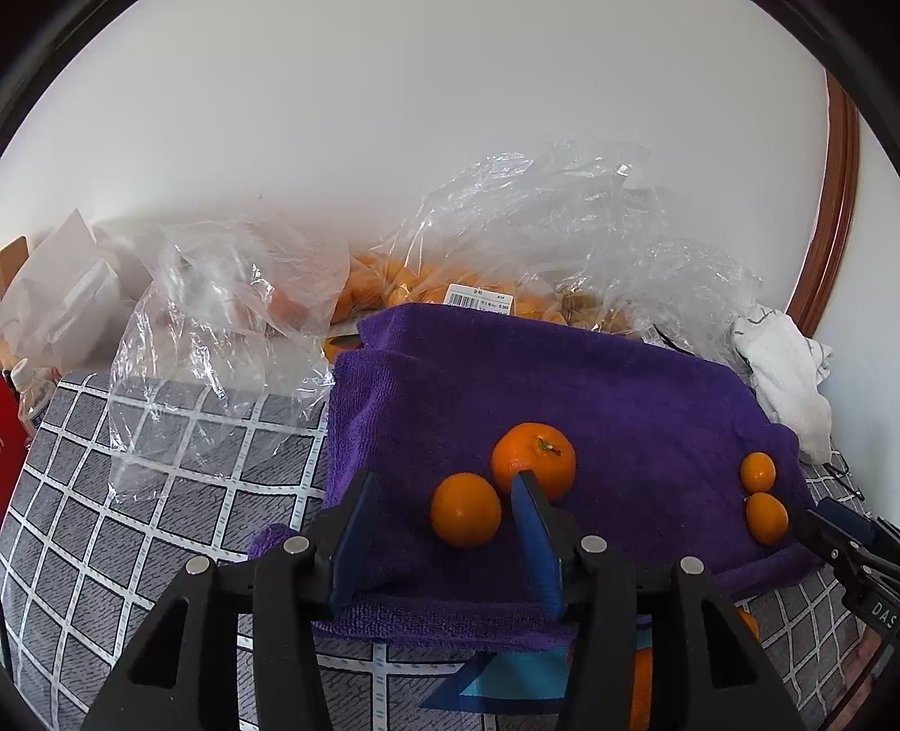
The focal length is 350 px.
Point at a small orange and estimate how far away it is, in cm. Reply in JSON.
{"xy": [466, 509], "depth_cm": 13.6}
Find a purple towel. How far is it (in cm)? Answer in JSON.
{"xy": [619, 394], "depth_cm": 25.6}
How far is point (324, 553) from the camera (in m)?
0.073
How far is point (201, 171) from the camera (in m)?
0.272
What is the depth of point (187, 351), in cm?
18.6
